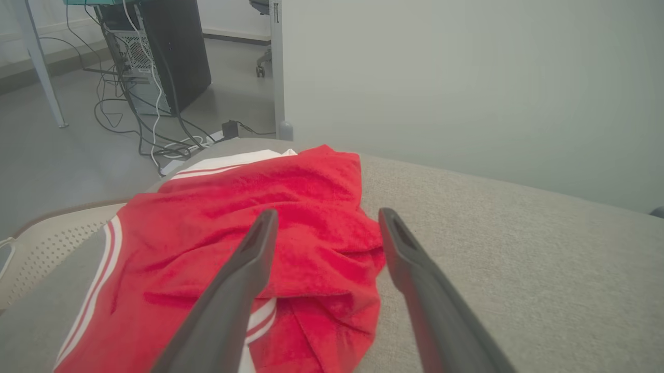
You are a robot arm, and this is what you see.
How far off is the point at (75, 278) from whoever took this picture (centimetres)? The depth of the point at (75, 278) is 19.8 centimetres.
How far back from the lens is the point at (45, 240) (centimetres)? The z-distance from the camera to the point at (45, 240) is 50.9 centimetres.
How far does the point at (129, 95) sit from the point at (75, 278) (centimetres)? The distance of the point at (75, 278) from the point at (129, 95) is about 126.9 centimetres.
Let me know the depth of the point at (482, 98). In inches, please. The point at (482, 98) sits 20.6 inches from the camera.
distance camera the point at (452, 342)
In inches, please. The z-distance from the camera to the point at (452, 342) is 2.2 inches.
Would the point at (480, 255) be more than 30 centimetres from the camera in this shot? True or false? false
